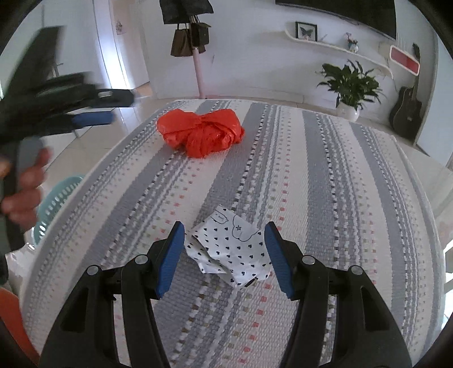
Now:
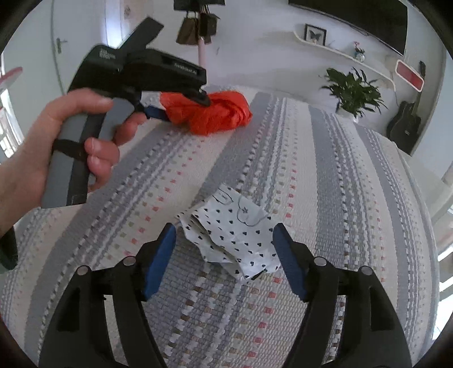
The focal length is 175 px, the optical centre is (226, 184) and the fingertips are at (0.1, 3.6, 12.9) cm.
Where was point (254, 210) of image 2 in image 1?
[246, 227]
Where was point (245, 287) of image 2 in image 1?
[240, 293]
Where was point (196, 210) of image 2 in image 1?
[196, 231]
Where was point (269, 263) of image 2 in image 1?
[259, 273]
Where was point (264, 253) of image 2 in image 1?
[255, 264]
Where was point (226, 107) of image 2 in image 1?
[217, 129]
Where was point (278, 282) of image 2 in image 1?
[268, 288]
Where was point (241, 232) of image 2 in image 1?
[235, 246]
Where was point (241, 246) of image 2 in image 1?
[234, 259]
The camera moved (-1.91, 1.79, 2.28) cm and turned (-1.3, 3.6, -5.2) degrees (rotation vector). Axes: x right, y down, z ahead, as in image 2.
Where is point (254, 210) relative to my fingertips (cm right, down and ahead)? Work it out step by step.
Same point in image 1: (246, 227)
Lens distortion: small
With the camera's turn undone = (246, 227) rotated by (1.3, -3.6, 5.2) degrees = (231, 224)
Disparity in x = 231 - 254 = -23 px
Pixels from centre = 231 - 226 = 5 px
Depth = (focal length * move right - pixels from centre * move ahead) / disparity = (175 * (-1.91) - 5 * 2.28) / (-23) = (-334.25 - 11.4) / (-23) = -345.65 / (-23) = 15.0 cm
Right of the camera = (x - centre x) * depth / focal length = (254 - 226) * 15.0 / 175 = 2.4 cm
Down from the camera = (y - centre y) * depth / focal length = (210 - 184) * 15.0 / 175 = 2.2 cm
From the fingertips = (right, down, depth) - fingertips = (2.4, 2.2, 15.0) - (0.1, 3.6, 12.9) = (2.3, -1.4, 2.1) cm
Between the fingers? no
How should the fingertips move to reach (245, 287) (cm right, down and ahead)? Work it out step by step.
Same point in image 1: (240, 293)
Lens distortion: significant, but it mostly cancels in the depth
With the camera's turn undone = (240, 293) rotated by (1.3, -3.6, 5.2) degrees = (219, 288)
Disparity in x = 219 - 245 = -26 px
Pixels from centre = 219 - 226 = -7 px
Depth = (focal length * move right - pixels from centre * move ahead) / disparity = (175 * (-1.91) - (-7) * 2.28) / (-26) = (-334.25 - (-15.96)) / (-26) = -318.29 / (-26) = 12.2 cm
Right of the camera ≈ 1.5 cm
Down from the camera ≈ 8.3 cm
From the fingertips = (right, down, depth) - fingertips = (1.5, 8.3, 12.2) - (0.1, 3.6, 12.9) = (1.4, 4.7, -0.7) cm
Between the fingers? no
